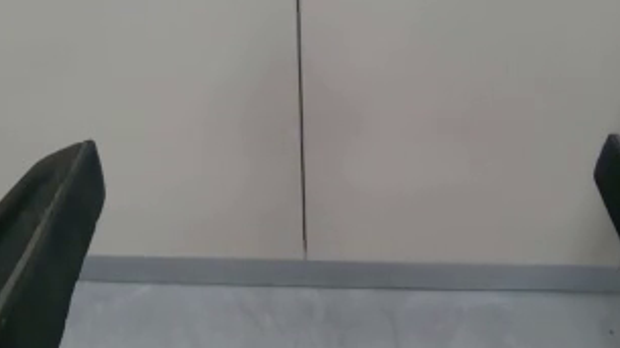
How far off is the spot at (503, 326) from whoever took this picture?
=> 93.5 cm
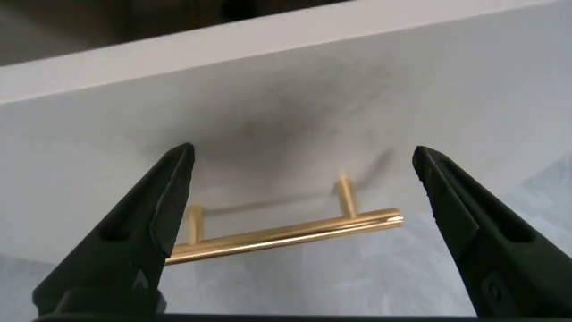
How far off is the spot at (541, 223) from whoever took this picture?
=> 55.9 cm
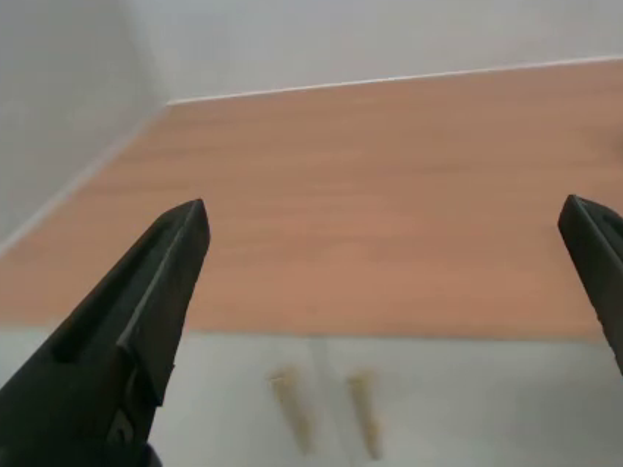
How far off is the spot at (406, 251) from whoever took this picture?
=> 48.1 cm
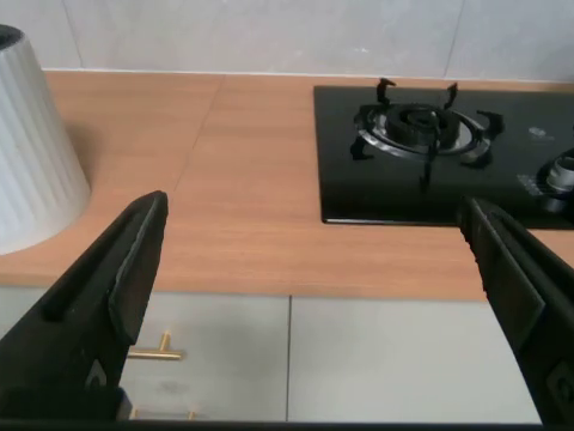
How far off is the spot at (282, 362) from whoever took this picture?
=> 54.0 cm
